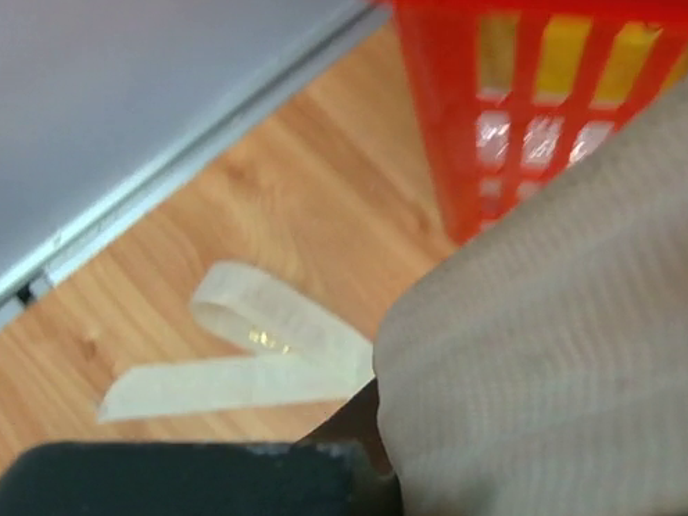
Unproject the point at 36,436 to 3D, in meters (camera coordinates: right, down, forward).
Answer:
(-0.148, 0.087, 0.315)

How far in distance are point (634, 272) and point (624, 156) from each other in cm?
1.2

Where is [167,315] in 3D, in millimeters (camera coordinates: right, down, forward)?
(-90, 30, 328)

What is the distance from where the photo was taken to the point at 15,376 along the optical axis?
0.327m

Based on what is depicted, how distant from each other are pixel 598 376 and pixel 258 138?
32.0cm

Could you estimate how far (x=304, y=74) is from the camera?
0.386m

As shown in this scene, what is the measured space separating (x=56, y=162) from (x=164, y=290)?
98 millimetres

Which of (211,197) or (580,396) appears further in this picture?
(211,197)

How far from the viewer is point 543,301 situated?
0.063m

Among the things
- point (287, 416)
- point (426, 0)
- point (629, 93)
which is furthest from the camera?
point (287, 416)

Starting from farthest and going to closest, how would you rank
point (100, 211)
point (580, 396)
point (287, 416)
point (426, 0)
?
point (100, 211) → point (287, 416) → point (426, 0) → point (580, 396)

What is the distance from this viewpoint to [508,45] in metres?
0.138

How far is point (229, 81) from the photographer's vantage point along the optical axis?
38.7cm

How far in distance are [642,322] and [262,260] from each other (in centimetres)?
28.6

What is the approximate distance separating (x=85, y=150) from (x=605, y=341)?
0.357m

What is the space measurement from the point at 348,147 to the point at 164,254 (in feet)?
0.382

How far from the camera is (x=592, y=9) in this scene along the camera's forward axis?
10.3cm

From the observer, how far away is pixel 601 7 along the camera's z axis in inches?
4.01

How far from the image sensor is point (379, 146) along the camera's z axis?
13.64 inches

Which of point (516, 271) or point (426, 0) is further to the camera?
point (426, 0)

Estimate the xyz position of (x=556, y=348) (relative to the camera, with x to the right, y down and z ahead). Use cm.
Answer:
(2.3, 1.0, 6.2)

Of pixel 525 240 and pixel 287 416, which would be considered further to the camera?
pixel 287 416

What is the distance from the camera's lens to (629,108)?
0.492 ft
